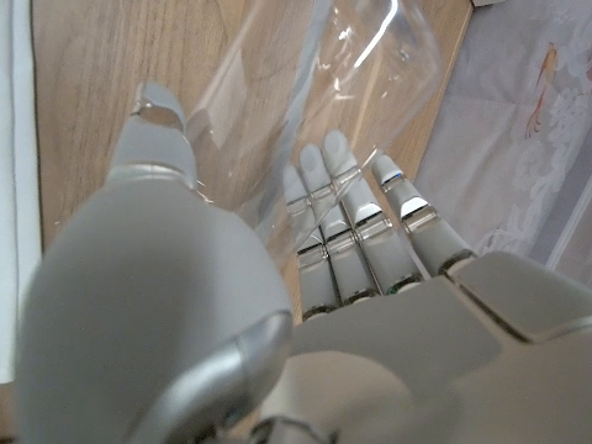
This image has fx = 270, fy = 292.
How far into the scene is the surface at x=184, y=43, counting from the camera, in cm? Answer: It's about 20.5cm away.
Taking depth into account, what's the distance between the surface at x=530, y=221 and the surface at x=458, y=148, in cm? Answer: My estimate is 14.0cm.
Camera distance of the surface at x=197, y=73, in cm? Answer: About 21.1cm.
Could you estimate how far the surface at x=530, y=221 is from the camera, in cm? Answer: 31.3cm from the camera.
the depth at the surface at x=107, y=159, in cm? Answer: I'd say 20.0cm.
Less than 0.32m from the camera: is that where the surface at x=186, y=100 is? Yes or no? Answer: Yes
